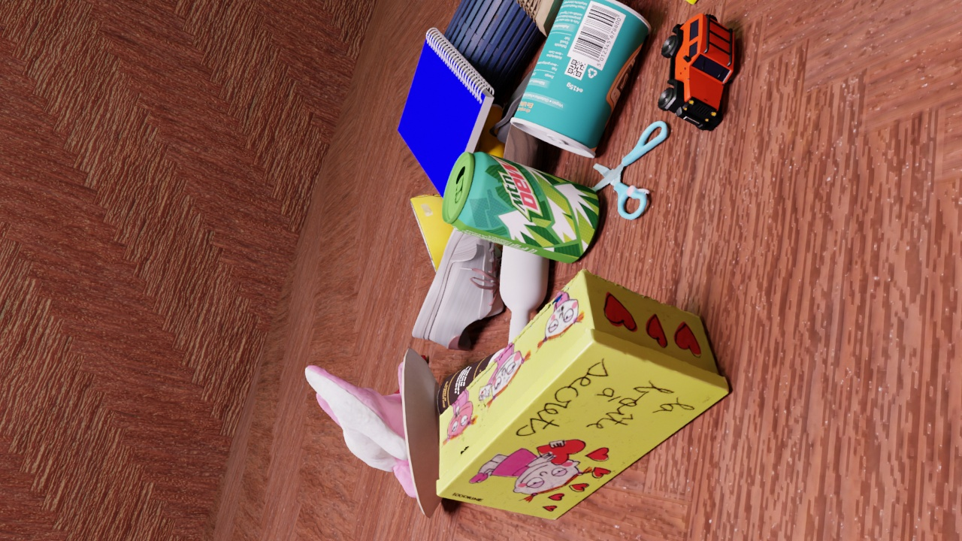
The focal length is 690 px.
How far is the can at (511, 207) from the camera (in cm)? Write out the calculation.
Edges: (446, 183), (595, 232)
Actual size ~ 15.9 cm
Size in pixels = sqrt((595 - 446)**2 + (232 - 183)**2) = 157 px
Distance from the camera = focal length * actual size / size in pixels = 690 * 15.9 / 157 = 69.9 cm
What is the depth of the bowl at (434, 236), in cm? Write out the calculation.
Edges: (412, 197), (438, 268)
Actual size ~ 10.9 cm
Size in pixels = sqrt((438 - 412)**2 + (268 - 197)**2) = 76 px
Distance from the camera = focal length * actual size / size in pixels = 690 * 10.9 / 76 = 99.0 cm
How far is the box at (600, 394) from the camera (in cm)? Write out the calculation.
Edges: (439, 495), (689, 312)
Actual size ~ 24.1 cm
Size in pixels = sqrt((689 - 439)**2 + (495 - 312)**2) = 310 px
Distance from the camera = focal length * actual size / size in pixels = 690 * 24.1 / 310 = 53.6 cm
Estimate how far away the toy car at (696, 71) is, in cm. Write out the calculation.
Edges: (711, 14), (684, 120)
Actual size ~ 9.3 cm
Size in pixels = sqrt((711 - 684)**2 + (120 - 14)**2) = 109 px
Distance from the camera = focal length * actual size / size in pixels = 690 * 9.3 / 109 = 58.9 cm
